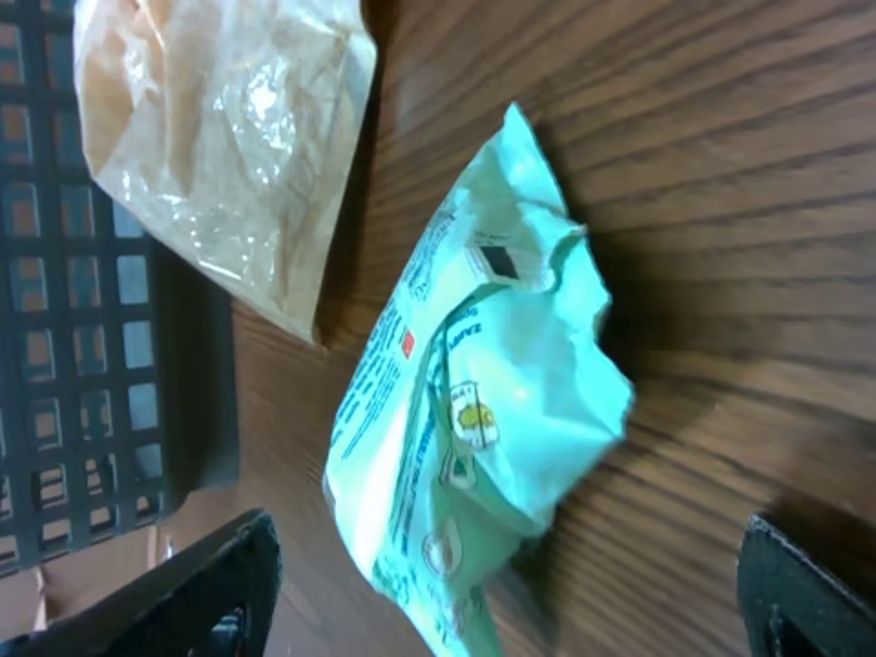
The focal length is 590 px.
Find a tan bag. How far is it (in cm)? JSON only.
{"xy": [225, 81], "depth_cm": 19.2}
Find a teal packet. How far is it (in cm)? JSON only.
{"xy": [488, 398], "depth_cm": 9.7}
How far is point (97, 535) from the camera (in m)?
0.336
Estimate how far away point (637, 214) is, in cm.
12.0
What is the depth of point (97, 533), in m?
0.336
